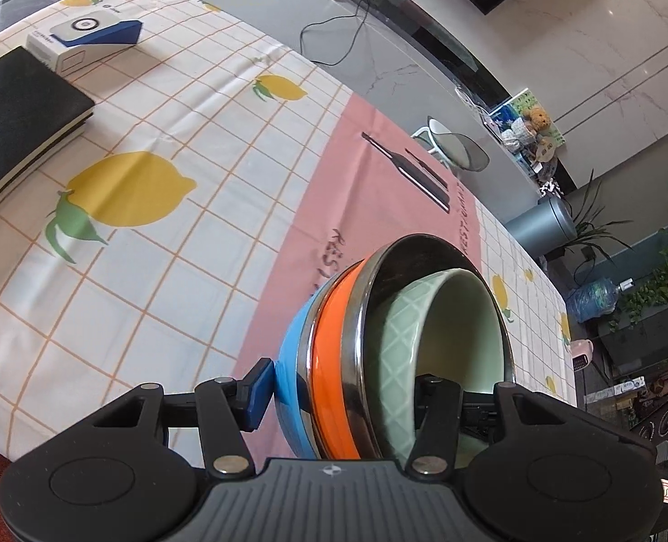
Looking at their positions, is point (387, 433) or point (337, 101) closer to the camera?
point (387, 433)

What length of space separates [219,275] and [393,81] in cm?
135.9

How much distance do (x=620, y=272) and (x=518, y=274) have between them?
2.299 meters

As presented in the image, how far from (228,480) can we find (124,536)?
24 mm

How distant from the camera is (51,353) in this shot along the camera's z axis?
14.1 centimetres

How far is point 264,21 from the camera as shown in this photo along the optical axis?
113.2 cm

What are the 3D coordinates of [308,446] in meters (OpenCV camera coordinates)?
(-0.009, 0.062, 0.108)

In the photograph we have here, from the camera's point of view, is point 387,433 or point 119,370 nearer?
point 387,433

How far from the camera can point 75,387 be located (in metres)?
0.143

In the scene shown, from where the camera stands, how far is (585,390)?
179.4 cm

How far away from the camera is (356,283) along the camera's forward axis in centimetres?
12.0

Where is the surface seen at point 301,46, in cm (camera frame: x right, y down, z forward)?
(-13.4, -96.5, 121.3)

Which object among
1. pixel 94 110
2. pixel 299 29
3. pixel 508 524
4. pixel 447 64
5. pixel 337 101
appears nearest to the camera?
pixel 508 524

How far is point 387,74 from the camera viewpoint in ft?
4.094

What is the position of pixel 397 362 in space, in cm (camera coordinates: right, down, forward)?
(2.1, 3.0, 10.6)

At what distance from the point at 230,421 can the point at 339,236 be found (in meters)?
0.256

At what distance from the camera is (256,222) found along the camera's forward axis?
270mm

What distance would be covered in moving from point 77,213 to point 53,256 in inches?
1.45

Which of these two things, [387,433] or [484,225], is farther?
[484,225]

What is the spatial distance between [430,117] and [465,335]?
1.340 meters

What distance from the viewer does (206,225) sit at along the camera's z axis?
242 millimetres

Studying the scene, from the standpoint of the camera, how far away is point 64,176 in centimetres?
18.3

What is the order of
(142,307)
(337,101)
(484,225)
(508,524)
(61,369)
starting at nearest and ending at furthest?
(508,524), (61,369), (142,307), (337,101), (484,225)
